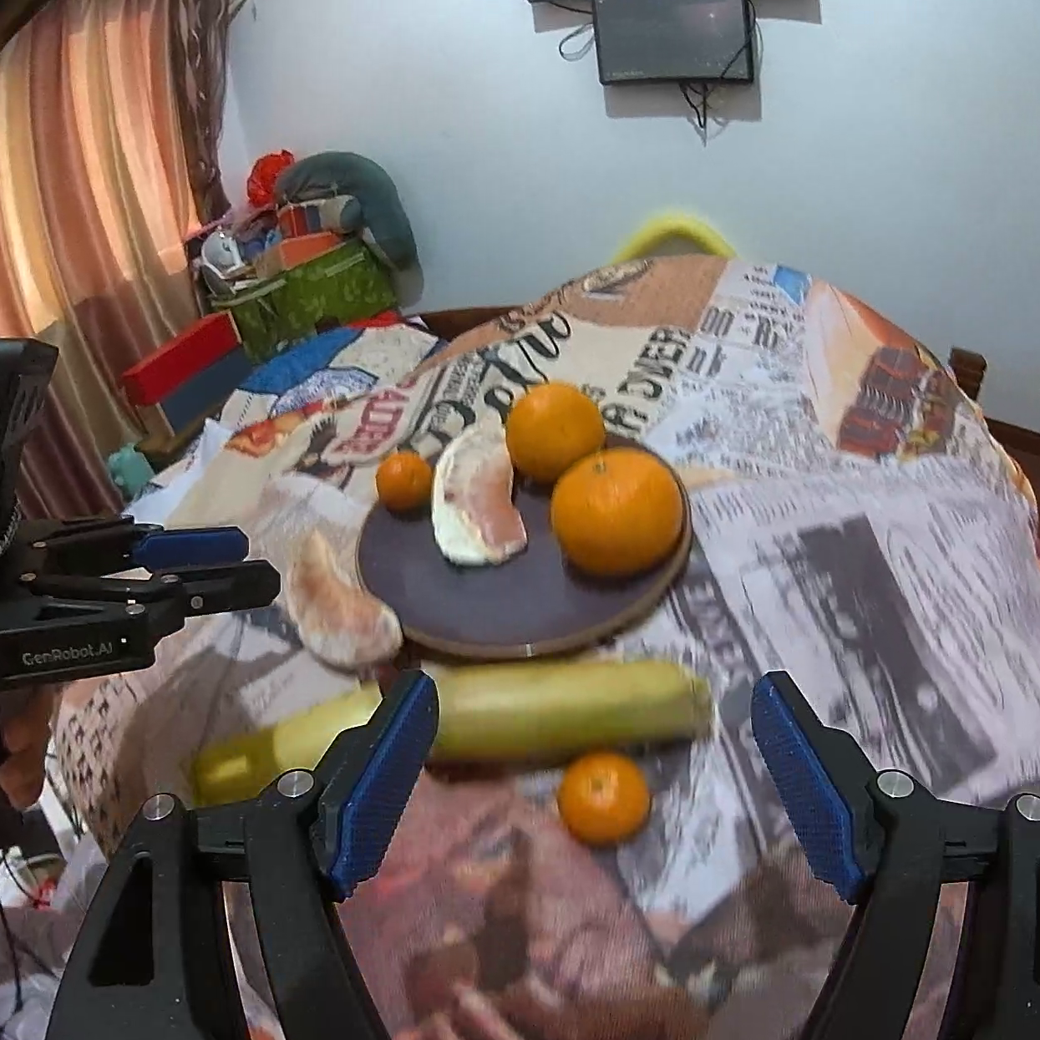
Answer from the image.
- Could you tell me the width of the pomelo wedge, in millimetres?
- 52 millimetres
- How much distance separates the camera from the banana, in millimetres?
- 183 millimetres
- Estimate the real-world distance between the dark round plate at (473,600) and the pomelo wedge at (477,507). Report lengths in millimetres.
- 59 millimetres
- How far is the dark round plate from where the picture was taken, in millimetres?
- 270 millimetres
